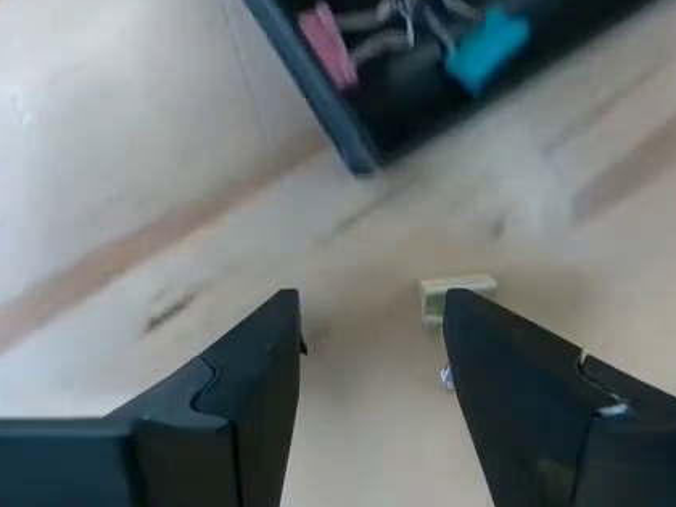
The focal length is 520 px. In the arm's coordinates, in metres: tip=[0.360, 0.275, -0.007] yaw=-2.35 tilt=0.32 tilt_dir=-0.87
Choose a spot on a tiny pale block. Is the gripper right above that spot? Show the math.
Tiny pale block: at (433, 288)
Where the gripper would land: (381, 312)
Error right in the picture ≈ 0.012 m
Error up in the picture ≈ 0.005 m
Picture right, in the arm's axes = (cos(yaw), sin(yaw)) = (cos(-2.35), sin(-2.35)) = (-0.703, -0.711)
Picture up, in the arm's axes = (-sin(yaw), cos(yaw)) = (0.711, -0.703)
Move = error right × picture right + error up × picture up = 0.012 × (-0.703, -0.711) + 0.005 × (0.711, -0.703) = (-0.005, -0.012) m
New position = tip + move = (0.360, 0.275) + (-0.005, -0.012) = (0.355, 0.263) m
Distance to move = √((-0.005)² + (-0.012)²) = 0.013 m
Lined up (within 0.02 m)? 0.013 < 0.02, so yes
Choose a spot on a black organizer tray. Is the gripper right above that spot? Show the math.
Black organizer tray: at (525, 63)
Where the gripper would land: (381, 312)
Error right in the picture ≈ 0.030 m
Error up in the picture ≈ 0.052 m
Picture right, in the arm's axes = (cos(yaw), sin(yaw)) = (cos(-2.35), sin(-2.35)) = (-0.703, -0.711)
Picture up, in the arm's axes = (-sin(yaw), cos(yaw)) = (0.711, -0.703)
Move = error right × picture right + error up × picture up = 0.030 × (-0.703, -0.711) + 0.052 × (0.711, -0.703) = (0.016, -0.058) m
New position = tip + move = (0.360, 0.275) + (0.016, -0.058) = (0.376, 0.217) m
Distance to move = √(0.016² + (-0.058)²) = 0.060 m
Lined up (within 0.02 m)? 0.060 ≥ 0.02, so no
